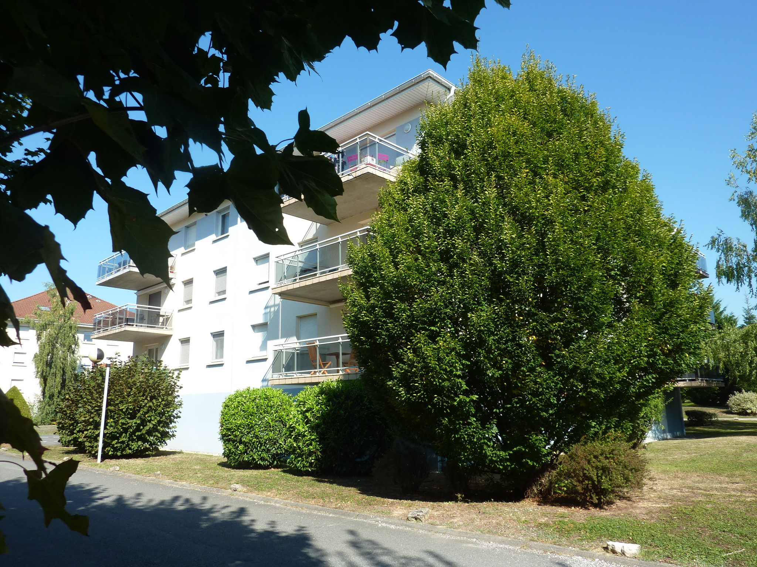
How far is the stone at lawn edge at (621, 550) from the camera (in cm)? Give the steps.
Endpoints: (606, 546), (640, 550)
Actual size ≈ 37.7 cm
Size in pixels = √((640 - 606)² + (550 - 546)²) = 34 px
Focal length ≈ 550 px
Distance = focal length · actual size / size in pixels = 550 · 37.7 / 34 = 609.9 cm
